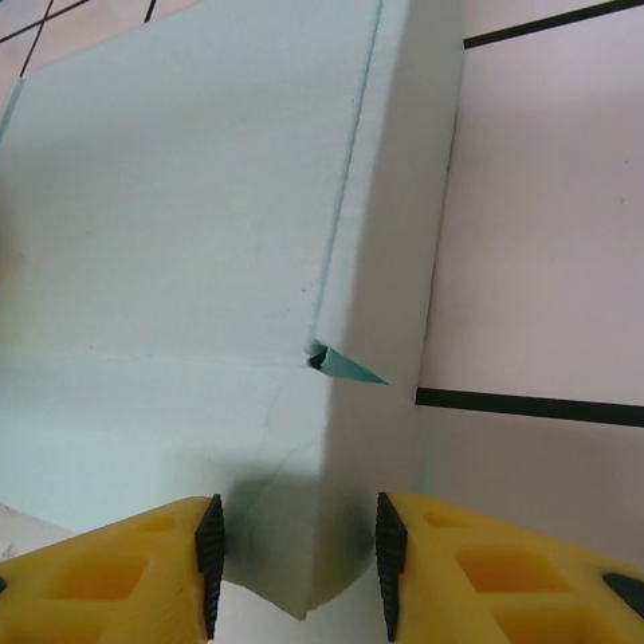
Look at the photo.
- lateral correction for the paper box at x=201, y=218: left
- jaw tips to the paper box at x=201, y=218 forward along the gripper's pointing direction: 4.5 centimetres
